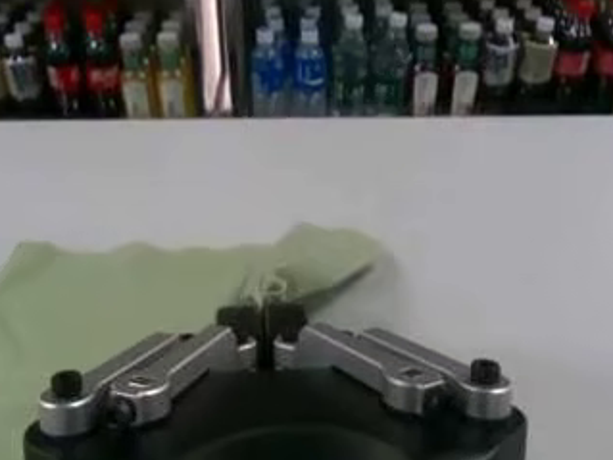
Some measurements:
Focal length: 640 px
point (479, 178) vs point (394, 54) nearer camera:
point (479, 178)
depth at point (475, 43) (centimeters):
118.6
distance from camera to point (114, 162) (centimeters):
33.8
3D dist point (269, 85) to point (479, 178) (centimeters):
94.3
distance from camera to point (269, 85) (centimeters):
122.0
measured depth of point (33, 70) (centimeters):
119.4
